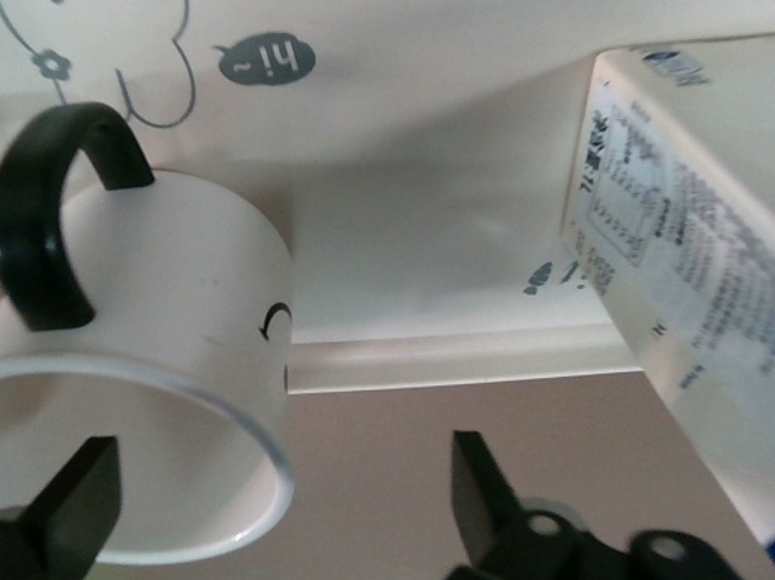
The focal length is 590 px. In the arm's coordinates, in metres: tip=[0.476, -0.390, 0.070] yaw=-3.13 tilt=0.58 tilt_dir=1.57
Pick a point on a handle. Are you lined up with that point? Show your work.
Handle: pixel (27, 252)
Where the gripper would land: (289, 448)
Error right in the picture ≈ -0.047 m
Error up in the picture ≈ 0.078 m
Picture right, in the arm's axes = (cos(yaw), sin(yaw)) = (cos(-3.13), sin(-3.13)) = (-1.000, -0.012)
Picture up, in the arm's axes = (-sin(yaw), cos(yaw)) = (0.012, -1.000)
Move = error right × picture right + error up × picture up = -0.047 × (-1.000, -0.012) + 0.078 × (0.012, -1.000) = (0.048, -0.077) m
Goal = tip + move = (0.476, -0.390) + (0.048, -0.077) = (0.524, -0.467) m
Distance to move = √(0.048² + (-0.077)²) = 0.091 m
Lined up (within 0.02 m)? 0.091 ≥ 0.02, so no
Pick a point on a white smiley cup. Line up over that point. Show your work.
White smiley cup: pixel (175, 371)
Where the gripper would land: (289, 448)
Error right in the picture ≈ -0.021 m
Error up in the picture ≈ 0.048 m
Picture right, in the arm's axes = (cos(yaw), sin(yaw)) = (cos(-3.13), sin(-3.13)) = (-1.000, -0.012)
Picture up, in the arm's axes = (-sin(yaw), cos(yaw)) = (0.012, -1.000)
Move = error right × picture right + error up × picture up = -0.021 × (-1.000, -0.012) + 0.048 × (0.012, -1.000) = (0.022, -0.048) m
Goal = tip + move = (0.476, -0.390) + (0.022, -0.048) = (0.498, -0.438) m
Distance to move = √(0.022² + (-0.048)²) = 0.053 m
Lined up before moving (within 0.02 m)? 0.053 ≥ 0.02, so no
